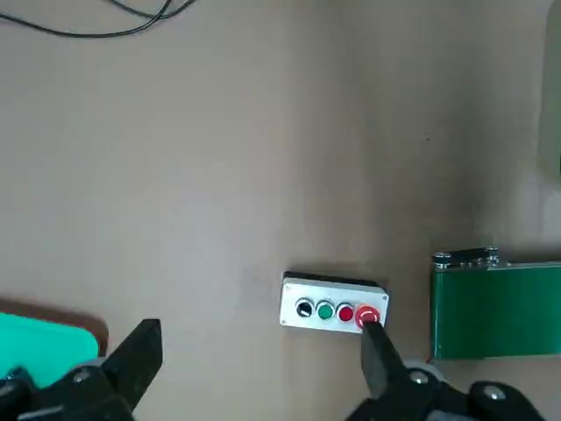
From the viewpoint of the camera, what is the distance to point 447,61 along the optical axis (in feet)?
1.871

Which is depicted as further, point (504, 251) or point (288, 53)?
point (504, 251)

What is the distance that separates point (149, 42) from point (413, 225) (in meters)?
0.546

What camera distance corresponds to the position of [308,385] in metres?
0.632

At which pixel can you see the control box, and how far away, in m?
(333, 305), 0.541 m

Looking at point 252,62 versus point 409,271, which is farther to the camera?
point 409,271

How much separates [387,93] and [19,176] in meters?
0.643

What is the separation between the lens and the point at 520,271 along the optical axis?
21.70 inches

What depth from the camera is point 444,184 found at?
1.951 ft

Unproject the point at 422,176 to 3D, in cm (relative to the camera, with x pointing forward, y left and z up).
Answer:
(59.2, -24.5, 6.7)

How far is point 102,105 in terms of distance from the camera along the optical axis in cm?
56.7

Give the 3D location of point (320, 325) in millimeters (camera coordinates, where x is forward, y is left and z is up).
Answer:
(545, -62, -177)

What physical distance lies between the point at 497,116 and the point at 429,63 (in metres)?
0.151

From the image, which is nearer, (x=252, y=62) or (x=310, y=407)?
(x=252, y=62)

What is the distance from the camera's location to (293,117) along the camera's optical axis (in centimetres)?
57.6

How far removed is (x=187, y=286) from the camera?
606 millimetres

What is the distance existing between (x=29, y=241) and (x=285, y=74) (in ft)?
1.740

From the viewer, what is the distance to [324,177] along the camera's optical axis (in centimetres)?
58.9
